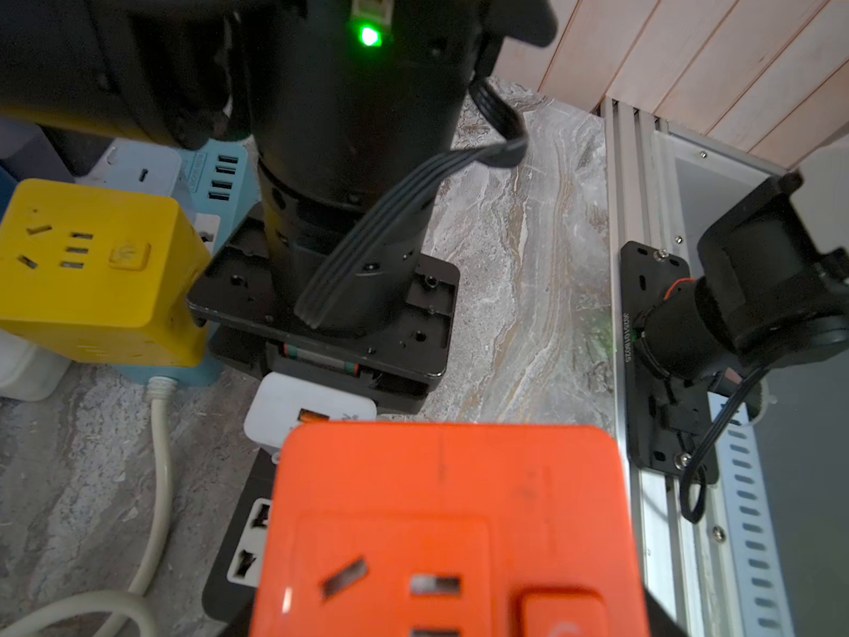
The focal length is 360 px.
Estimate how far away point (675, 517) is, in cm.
26.1
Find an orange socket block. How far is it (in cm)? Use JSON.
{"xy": [445, 533], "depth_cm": 5.7}
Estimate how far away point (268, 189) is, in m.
0.103
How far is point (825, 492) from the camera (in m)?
0.297
